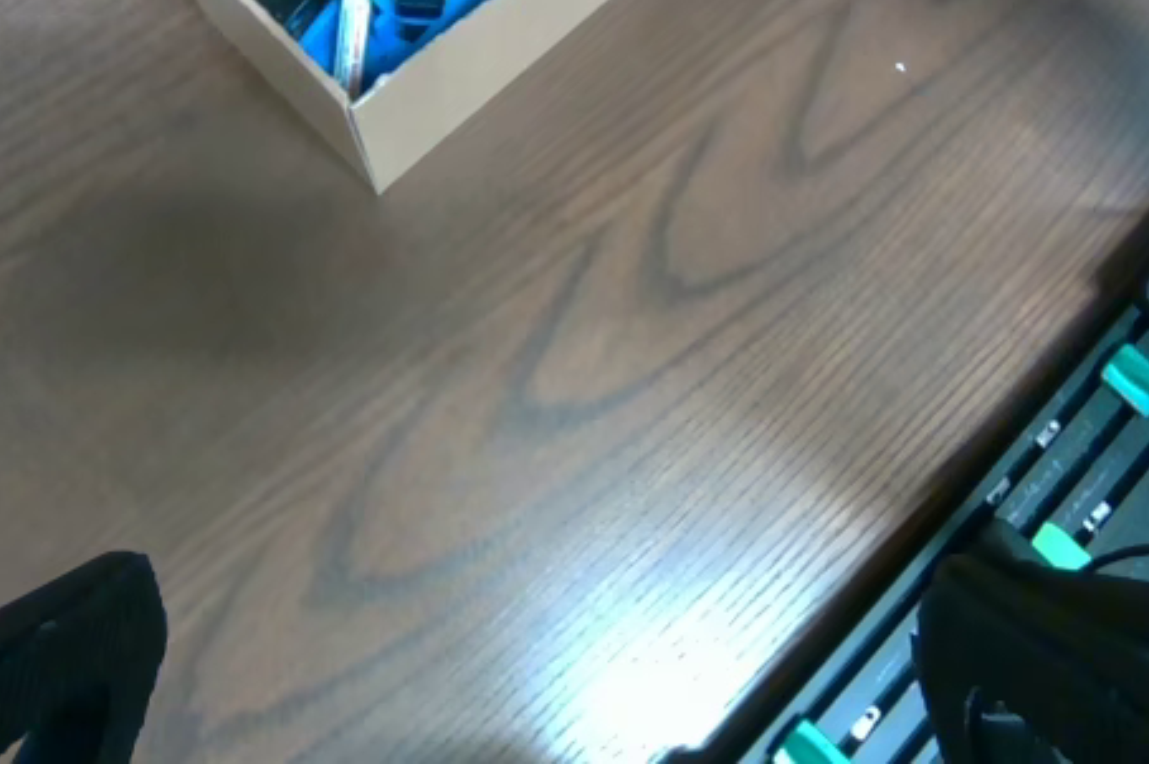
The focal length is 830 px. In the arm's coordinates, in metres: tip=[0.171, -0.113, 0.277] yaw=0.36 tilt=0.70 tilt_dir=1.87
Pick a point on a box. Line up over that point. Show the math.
Box: pixel (504, 41)
Where the gripper would land: (495, 535)
Gap right in the picture: about -0.001 m
Gap up in the picture: about 0.215 m
Picture right, in the arm's axes = (cos(yaw), sin(yaw)) = (cos(0.36), sin(0.36)) = (0.936, 0.352)
Picture up, in the arm's axes = (-sin(yaw), cos(yaw)) = (-0.352, 0.936)
Move = gap right * picture right + gap up * picture up = -0.001 * (0.936, 0.352) + 0.215 * (-0.352, 0.936) = (-0.077, 0.201) m
New position = tip + move = (0.171, -0.113) + (-0.077, 0.201) = (0.094, 0.088) m
Distance to move = sqrt((-0.077)^2 + 0.201^2) = 0.215 m
Lined up already (within 0.02 m)? 0.215 >= 0.02, so no
